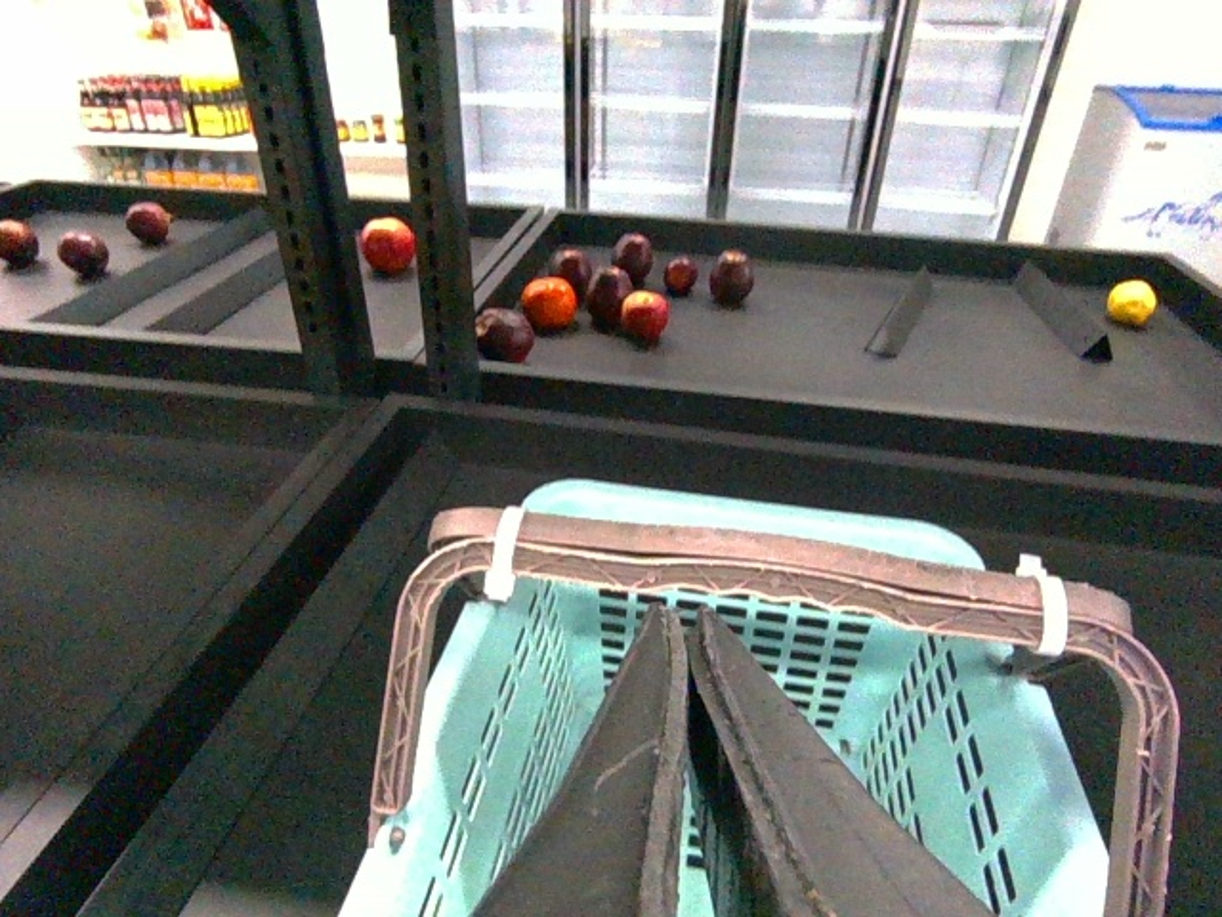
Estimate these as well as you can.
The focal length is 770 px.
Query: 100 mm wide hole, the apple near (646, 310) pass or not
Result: Yes
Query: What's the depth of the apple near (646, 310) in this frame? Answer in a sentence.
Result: The camera is 1162 mm from the apple near (646, 310).
